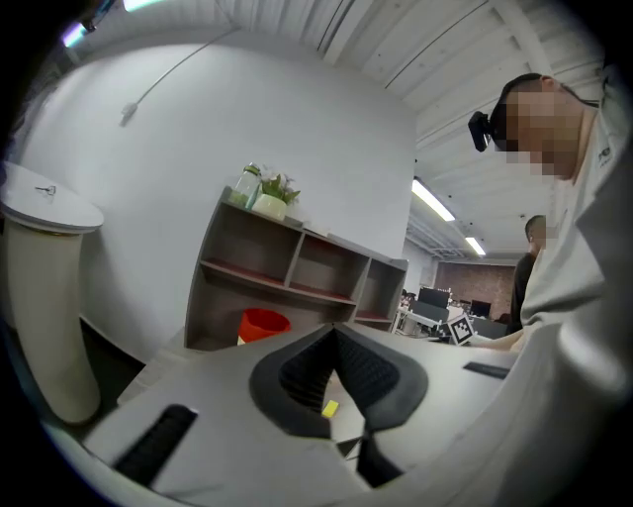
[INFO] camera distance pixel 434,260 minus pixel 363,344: 148.2 inches
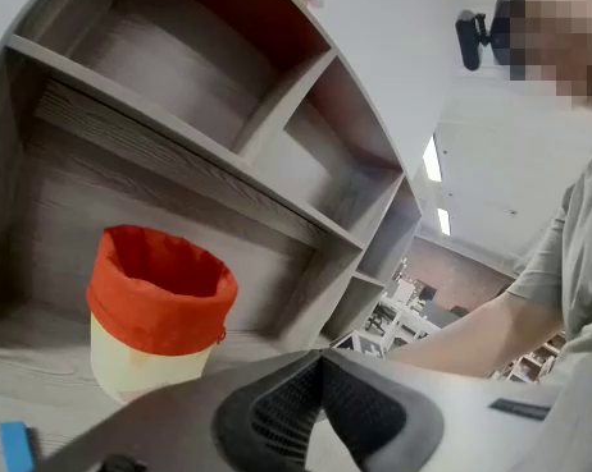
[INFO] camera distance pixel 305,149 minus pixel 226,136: 3.9 inches
